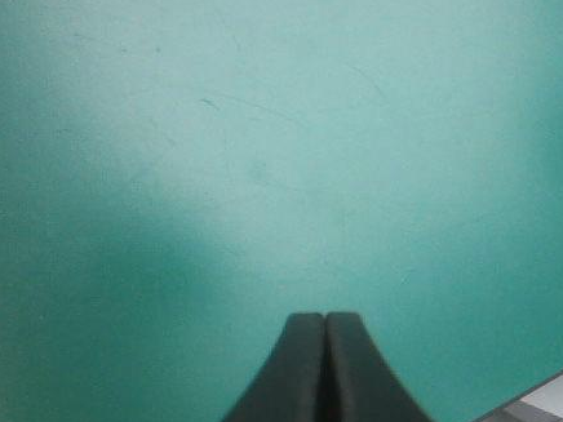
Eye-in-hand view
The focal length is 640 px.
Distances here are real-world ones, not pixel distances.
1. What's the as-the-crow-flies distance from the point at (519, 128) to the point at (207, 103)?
16.1cm
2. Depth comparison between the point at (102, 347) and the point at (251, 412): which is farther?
the point at (102, 347)
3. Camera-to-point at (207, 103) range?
28.8cm
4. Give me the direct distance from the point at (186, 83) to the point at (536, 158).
18.2cm
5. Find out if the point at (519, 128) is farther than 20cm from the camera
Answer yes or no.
yes
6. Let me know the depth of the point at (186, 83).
28.6cm
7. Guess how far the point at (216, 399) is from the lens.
29.5cm
